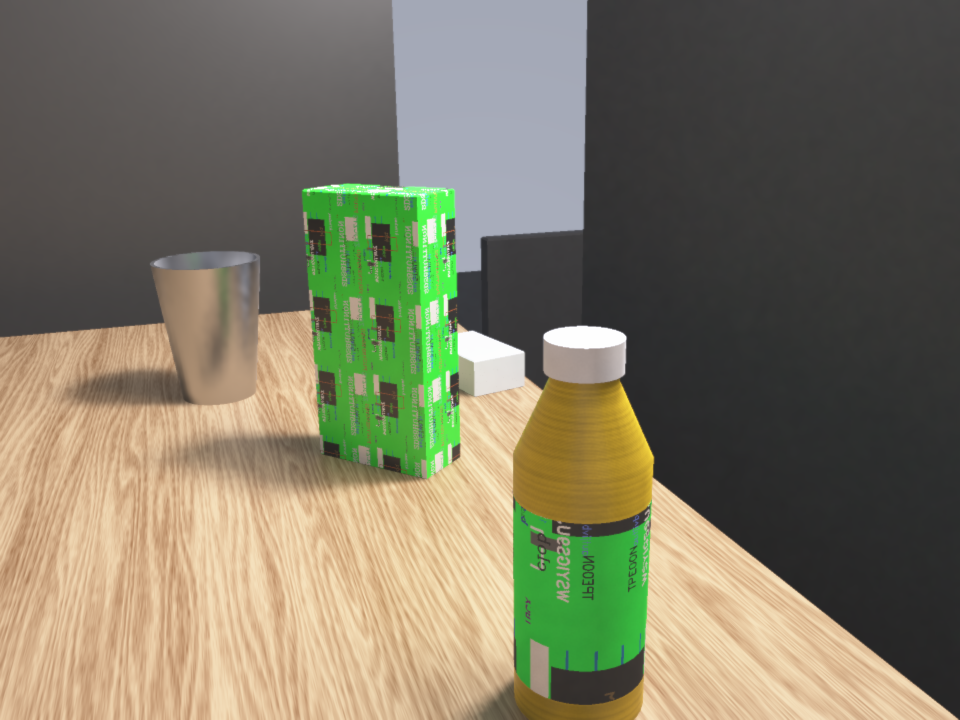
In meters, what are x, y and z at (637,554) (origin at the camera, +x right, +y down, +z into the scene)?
(0.059, 0.072, 0.330)

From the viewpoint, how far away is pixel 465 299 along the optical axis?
4.768 m

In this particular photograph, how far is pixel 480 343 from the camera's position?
0.772m

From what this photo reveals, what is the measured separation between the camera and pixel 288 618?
0.426m

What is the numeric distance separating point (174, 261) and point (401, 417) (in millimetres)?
289

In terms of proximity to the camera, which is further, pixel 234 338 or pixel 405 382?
pixel 234 338

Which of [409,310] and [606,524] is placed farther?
[409,310]

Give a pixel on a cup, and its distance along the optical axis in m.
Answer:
(211, 322), 0.696 m

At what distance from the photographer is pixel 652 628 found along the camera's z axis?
414mm

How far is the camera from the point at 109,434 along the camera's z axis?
66.4 centimetres

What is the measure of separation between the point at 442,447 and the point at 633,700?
26.3 centimetres

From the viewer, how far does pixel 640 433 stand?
33.0 cm

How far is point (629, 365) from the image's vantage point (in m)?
1.049

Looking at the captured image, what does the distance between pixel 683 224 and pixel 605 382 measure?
62.2 cm

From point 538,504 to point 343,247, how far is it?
289 mm

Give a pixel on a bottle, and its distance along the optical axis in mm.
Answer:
(581,537), 320 mm

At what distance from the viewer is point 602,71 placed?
40.75 inches

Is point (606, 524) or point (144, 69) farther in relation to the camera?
point (144, 69)

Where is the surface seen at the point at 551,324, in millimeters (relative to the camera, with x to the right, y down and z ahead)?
(158, -78, 1964)
